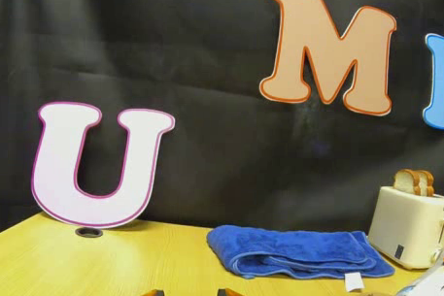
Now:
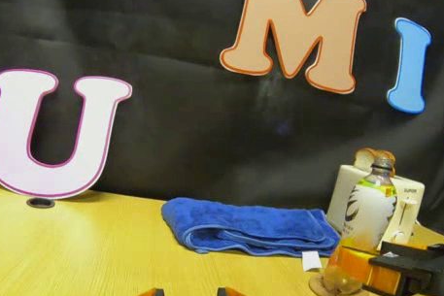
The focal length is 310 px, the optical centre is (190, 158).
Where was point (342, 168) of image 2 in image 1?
[382, 190]
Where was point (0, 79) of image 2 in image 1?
[44, 112]
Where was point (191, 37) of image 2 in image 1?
[230, 67]
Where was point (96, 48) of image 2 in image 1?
[137, 80]
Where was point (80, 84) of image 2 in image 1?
[123, 117]
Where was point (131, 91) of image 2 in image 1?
[174, 123]
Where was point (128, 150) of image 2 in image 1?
[174, 180]
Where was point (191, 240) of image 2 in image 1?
[238, 266]
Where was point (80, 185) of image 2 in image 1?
[127, 215]
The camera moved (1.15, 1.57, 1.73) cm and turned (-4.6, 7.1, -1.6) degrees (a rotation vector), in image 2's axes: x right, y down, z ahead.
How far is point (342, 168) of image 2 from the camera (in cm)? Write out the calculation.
Match in image 1: (382, 190)
Lens distortion: too large to triangulate
Depth: about 66.5 cm
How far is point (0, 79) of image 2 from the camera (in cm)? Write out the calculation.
Match in image 1: (44, 112)
Lens distortion: too large to triangulate
Depth: about 56.5 cm
